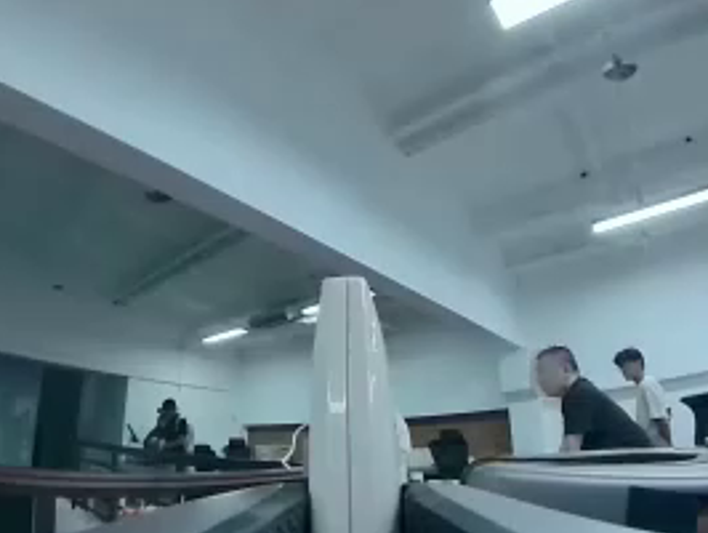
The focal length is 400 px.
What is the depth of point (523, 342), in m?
5.319
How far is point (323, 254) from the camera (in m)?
2.491
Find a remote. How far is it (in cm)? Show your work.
Pixel: (347, 470)
Edges: (310, 483), (403, 483)
Apparent span = 403 - 310 = 93 px
Physical span: about 2.4 cm
Depth = focal length * physical span / apparent span = 400 * 2.4 / 93 = 10.3 cm
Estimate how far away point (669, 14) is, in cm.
220.6
